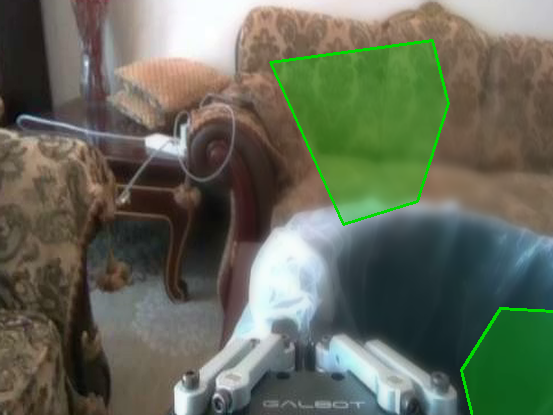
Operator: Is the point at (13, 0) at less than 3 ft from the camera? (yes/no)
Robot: no
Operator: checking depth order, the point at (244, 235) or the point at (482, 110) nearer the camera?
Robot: The point at (244, 235) sits closer.
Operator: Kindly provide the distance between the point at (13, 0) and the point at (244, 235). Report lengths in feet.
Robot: Straight line: 5.2 ft.
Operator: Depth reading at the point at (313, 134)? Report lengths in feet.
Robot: Depth: 6.2 ft.
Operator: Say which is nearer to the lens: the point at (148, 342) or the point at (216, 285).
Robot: The point at (148, 342) sits closer.
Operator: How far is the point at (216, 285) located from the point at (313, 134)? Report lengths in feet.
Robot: roughly 2.4 ft
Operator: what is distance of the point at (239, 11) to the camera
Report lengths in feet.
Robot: Maybe 6.9 ft.
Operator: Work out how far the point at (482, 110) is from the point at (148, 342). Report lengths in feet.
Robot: Roughly 6.0 ft in a straight line.
